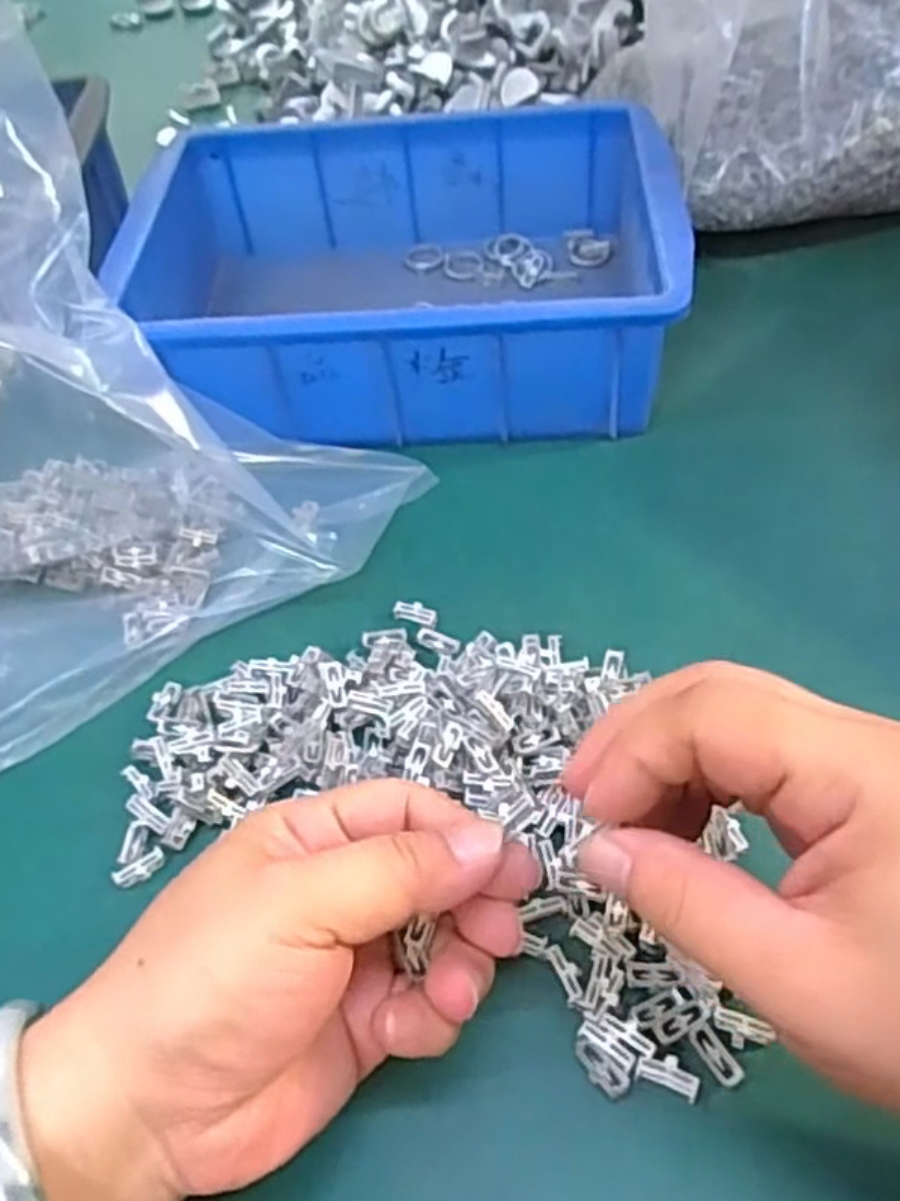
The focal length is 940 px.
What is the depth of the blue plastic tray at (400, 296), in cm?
44.1
